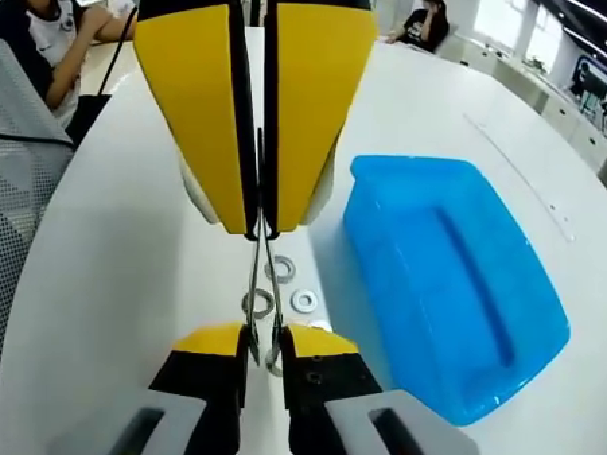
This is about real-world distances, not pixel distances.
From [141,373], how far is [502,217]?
255mm

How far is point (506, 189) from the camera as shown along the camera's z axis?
0.971ft

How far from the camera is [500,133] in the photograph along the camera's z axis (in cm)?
41.7

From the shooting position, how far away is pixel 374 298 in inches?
6.55

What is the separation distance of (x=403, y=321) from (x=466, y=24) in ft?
16.167

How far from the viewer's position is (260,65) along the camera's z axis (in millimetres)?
405

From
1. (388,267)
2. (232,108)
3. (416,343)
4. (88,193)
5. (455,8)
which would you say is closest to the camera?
(232,108)

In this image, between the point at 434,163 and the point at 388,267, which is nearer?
the point at 388,267

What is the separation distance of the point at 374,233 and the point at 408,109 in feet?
0.996

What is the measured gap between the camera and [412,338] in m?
0.125

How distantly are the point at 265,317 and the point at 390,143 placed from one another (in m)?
0.239

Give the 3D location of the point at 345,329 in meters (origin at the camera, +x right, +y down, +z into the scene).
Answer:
(0.025, 0.060, 0.160)

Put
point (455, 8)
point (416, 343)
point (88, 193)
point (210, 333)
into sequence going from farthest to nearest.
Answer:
point (455, 8), point (88, 193), point (416, 343), point (210, 333)

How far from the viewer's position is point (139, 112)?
0.270 m

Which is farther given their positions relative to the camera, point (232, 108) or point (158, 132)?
point (158, 132)

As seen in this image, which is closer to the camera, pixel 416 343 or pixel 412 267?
pixel 416 343

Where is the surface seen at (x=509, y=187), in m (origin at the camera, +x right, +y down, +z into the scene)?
(0.273, -0.042, 0.301)

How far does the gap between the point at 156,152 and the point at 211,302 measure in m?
0.156

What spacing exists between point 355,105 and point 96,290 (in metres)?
0.356

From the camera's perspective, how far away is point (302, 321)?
15.9 cm

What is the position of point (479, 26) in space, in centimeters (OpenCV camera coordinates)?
(299.6, -305.4, 306.3)

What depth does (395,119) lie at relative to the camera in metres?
0.350

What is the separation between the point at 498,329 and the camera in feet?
0.552
